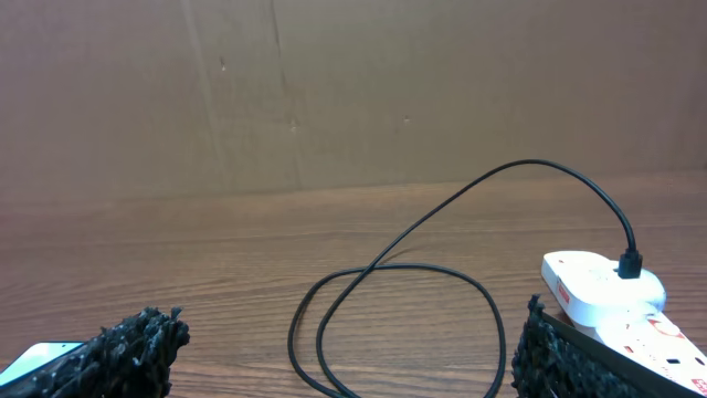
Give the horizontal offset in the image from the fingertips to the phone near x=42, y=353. Close to 29.9 cm left.
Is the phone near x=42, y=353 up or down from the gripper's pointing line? The gripper should go down.
